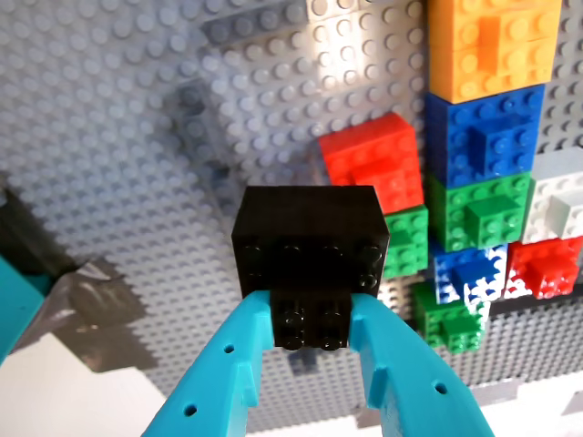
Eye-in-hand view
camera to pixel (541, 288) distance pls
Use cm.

Estimated at 13.6 cm.

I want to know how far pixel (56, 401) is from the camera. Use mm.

I'd estimate 218 mm.

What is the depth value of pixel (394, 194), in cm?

Close to 10.3 cm.

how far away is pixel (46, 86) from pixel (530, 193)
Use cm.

It comes to 17.6 cm.

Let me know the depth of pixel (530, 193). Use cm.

Looks like 12.1 cm.

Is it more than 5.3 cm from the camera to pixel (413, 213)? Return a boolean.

True

